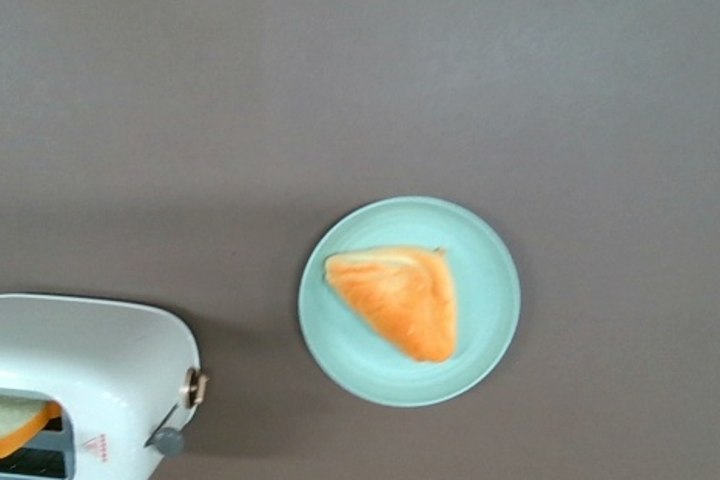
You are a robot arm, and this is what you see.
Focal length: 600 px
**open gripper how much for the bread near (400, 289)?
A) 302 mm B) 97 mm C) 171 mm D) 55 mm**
B

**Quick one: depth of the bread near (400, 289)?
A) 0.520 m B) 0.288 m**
A

